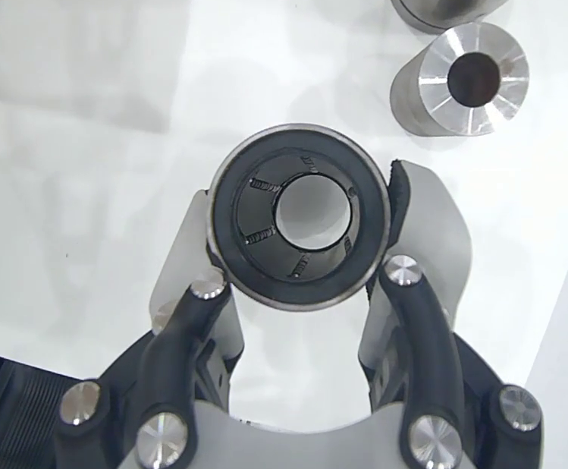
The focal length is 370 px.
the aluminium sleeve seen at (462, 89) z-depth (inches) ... 4.4
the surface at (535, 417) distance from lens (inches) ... 2.7
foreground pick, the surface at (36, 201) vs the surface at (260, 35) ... surface at (260, 35)
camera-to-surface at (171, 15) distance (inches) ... 6.4
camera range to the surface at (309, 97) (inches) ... 6.5
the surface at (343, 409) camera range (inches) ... 8.0
